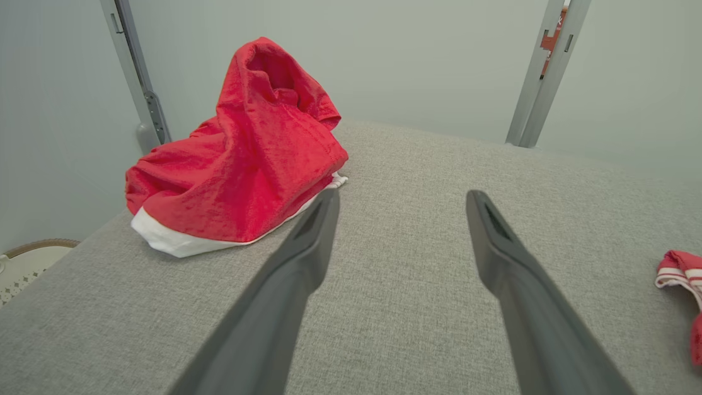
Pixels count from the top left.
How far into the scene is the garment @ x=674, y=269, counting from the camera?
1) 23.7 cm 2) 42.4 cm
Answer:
1
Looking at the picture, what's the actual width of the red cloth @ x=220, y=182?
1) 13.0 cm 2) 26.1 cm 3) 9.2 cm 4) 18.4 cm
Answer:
4
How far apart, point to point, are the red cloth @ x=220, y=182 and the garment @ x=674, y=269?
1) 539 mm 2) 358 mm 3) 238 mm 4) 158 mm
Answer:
2
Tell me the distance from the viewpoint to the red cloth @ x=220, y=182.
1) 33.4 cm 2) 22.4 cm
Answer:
2
